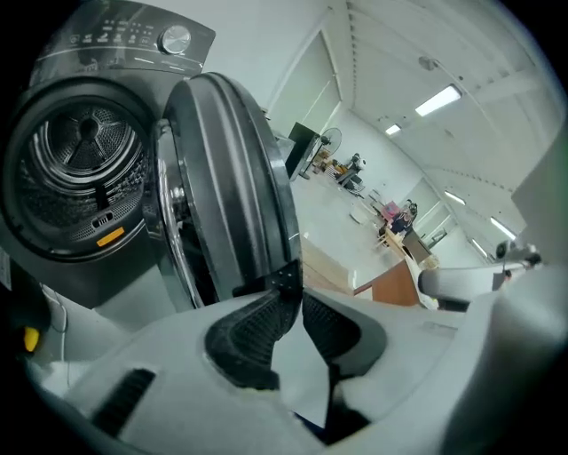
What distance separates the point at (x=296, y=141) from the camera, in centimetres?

203.7 centimetres

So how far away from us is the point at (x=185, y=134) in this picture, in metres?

0.071 metres

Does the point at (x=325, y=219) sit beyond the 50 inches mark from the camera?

Yep

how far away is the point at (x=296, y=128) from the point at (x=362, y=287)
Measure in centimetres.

241.2 centimetres

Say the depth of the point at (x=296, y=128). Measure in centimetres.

194.6 centimetres

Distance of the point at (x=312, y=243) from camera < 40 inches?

Nope

